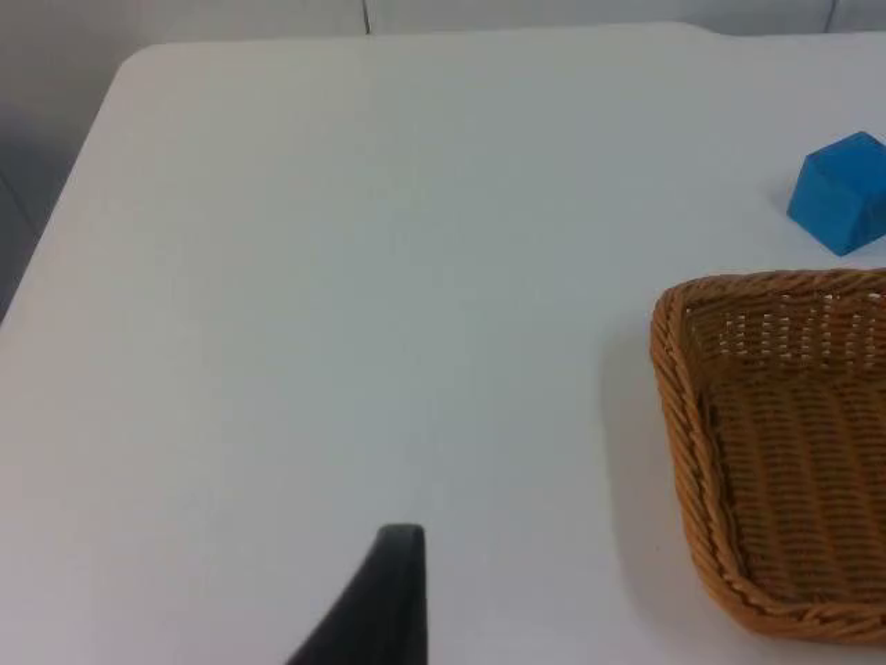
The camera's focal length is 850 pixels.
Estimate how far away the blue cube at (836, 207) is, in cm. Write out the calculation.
Actual size ≈ 7.0 cm
Edge pixels: (836, 142), (836, 254)
Apparent size = 254 - 142 = 112 px
Depth = focal length · actual size / apparent size = 850 · 7.0 / 112 = 53.1 cm
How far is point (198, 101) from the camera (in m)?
0.692
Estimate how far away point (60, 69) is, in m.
0.757
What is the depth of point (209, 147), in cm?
65.1
